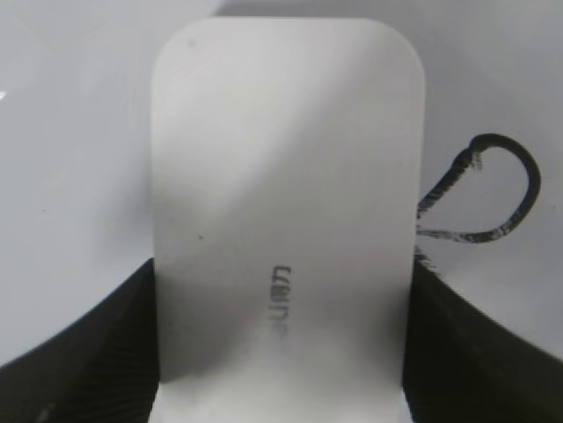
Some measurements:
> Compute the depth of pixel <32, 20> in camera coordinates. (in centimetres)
I'd estimate 12.8 centimetres.
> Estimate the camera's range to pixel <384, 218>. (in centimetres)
About 9.9 centimetres.
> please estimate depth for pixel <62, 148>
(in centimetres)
It's about 13.5 centimetres away.
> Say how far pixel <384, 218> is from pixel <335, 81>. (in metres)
They're about 0.033 metres apart.
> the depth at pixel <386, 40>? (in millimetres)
Close to 94 millimetres.
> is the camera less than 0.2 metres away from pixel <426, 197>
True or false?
True.
